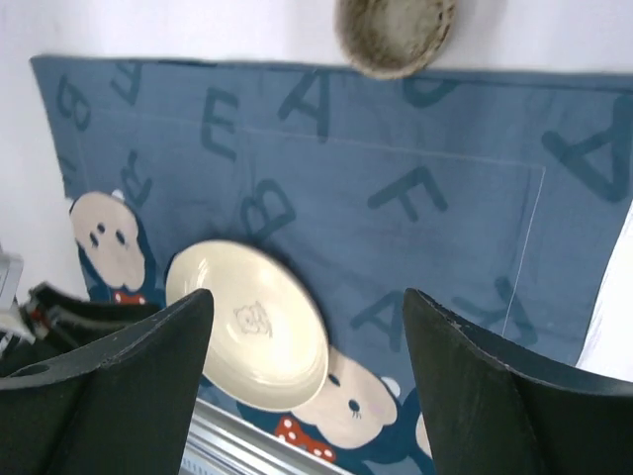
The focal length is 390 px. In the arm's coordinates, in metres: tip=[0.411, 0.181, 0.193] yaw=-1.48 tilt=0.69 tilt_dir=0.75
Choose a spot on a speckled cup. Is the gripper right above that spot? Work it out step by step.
Speckled cup: at (390, 39)
Where the gripper would land: (411, 200)
Gap right in the picture ≈ -0.023 m
Gap up in the picture ≈ 0.112 m
Picture right, in the arm's axes = (cos(yaw), sin(yaw)) = (cos(-1.48), sin(-1.48)) = (0.091, -0.996)
Picture up, in the arm's axes = (-sin(yaw), cos(yaw)) = (0.996, 0.091)
Move = gap right × picture right + gap up × picture up = -0.023 × (0.091, -0.996) + 0.112 × (0.996, 0.091) = (0.109, 0.033) m
New position = tip + move = (0.411, 0.181) + (0.109, 0.033) = (0.520, 0.214) m
Length of the move = √(0.109² + 0.033²) = 0.114 m
Lined up (within 0.02 m)? 0.114 ≥ 0.02, so no
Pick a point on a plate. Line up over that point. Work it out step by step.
Plate: at (267, 355)
Where the gripper would land: (411, 200)
Gap right in the picture ≈ -0.142 m
Gap up in the picture ≈ -0.192 m
Picture right, in the arm's axes = (cos(yaw), sin(yaw)) = (cos(-1.48), sin(-1.48)) = (0.091, -0.996)
Picture up, in the arm's axes = (-sin(yaw), cos(yaw)) = (0.996, 0.091)
Move = gap right × picture right + gap up × picture up = -0.142 × (0.091, -0.996) + (-0.192) × (0.996, 0.091) = (-0.204, 0.124) m
New position = tip + move = (0.411, 0.181) + (-0.204, 0.124) = (0.207, 0.305) m
Length of the move = √((-0.204)² + 0.124²) = 0.239 m
Lined up before the move (within 0.02 m)? 0.239 ≥ 0.02, so no
